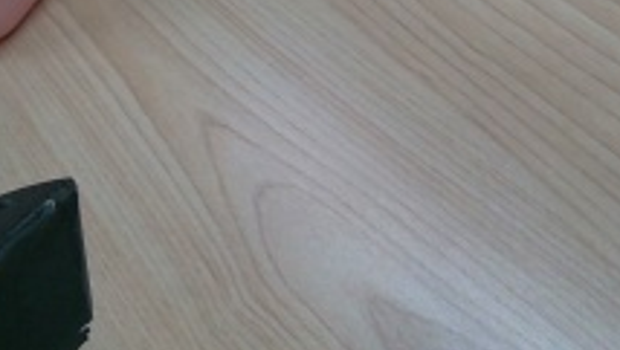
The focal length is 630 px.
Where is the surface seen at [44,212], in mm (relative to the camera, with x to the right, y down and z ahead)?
(-32, 5, 77)

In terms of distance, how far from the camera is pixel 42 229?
7.6cm

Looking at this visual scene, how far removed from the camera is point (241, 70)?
0.193 metres

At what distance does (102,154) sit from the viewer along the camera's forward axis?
0.183m

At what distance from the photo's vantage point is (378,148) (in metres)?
0.173

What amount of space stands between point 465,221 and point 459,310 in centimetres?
2.4

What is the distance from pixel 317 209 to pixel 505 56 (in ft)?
0.243

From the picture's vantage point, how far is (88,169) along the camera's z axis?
181 millimetres

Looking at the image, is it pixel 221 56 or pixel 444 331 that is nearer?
pixel 444 331

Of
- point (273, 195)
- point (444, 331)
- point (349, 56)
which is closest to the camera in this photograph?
point (444, 331)

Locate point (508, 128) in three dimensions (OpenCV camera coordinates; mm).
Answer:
(55, -13, 172)

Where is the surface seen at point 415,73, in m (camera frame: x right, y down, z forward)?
(0.032, -0.030, 0.185)

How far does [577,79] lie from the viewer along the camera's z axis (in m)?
0.177

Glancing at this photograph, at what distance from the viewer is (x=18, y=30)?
0.213 m

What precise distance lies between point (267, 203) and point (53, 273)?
0.304 feet

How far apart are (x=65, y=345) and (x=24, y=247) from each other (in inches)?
0.61

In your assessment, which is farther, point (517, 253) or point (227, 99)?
point (227, 99)

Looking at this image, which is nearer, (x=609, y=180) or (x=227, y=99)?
(x=609, y=180)

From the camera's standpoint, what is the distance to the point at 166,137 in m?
0.183

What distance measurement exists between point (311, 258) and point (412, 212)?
0.094 feet

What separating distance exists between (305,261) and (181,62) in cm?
7.9

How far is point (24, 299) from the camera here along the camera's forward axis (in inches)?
2.84

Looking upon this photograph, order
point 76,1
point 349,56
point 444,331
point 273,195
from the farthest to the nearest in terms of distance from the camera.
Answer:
point 76,1 > point 349,56 > point 273,195 > point 444,331
